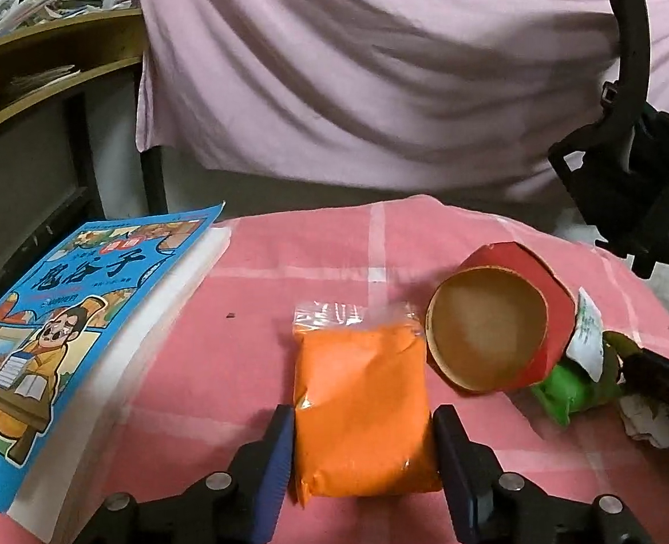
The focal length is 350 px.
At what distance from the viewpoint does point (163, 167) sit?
96.1cm

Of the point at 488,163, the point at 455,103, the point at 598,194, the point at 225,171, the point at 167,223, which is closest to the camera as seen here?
the point at 167,223

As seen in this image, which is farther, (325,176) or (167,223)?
(325,176)

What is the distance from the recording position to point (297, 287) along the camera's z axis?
0.18 m

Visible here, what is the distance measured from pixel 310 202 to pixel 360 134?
26.2 cm

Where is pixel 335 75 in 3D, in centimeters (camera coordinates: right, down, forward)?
(-0.6, -47.6, 75.3)

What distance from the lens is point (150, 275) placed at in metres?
0.15

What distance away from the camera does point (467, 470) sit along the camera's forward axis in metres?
0.07

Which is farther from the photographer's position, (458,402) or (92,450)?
(458,402)

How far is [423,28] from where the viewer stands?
0.66 metres

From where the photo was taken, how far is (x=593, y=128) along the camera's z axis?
52.3cm

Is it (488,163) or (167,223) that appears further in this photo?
(488,163)

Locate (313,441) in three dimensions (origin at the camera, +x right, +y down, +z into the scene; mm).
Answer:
(-7, 52, 101)

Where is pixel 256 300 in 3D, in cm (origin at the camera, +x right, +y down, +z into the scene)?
(-3.9, 1.4, 17.3)

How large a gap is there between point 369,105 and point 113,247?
75.6cm

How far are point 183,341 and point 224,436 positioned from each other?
0.05 m

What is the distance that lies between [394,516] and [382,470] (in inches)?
0.76

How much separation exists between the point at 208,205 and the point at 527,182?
953 mm

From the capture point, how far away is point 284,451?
9.1cm

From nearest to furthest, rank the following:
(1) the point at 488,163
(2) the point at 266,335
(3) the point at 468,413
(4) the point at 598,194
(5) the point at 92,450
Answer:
(5) the point at 92,450, (3) the point at 468,413, (2) the point at 266,335, (4) the point at 598,194, (1) the point at 488,163

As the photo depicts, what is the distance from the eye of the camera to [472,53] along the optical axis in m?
0.69

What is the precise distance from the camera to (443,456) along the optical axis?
87 millimetres

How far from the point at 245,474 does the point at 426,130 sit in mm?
906
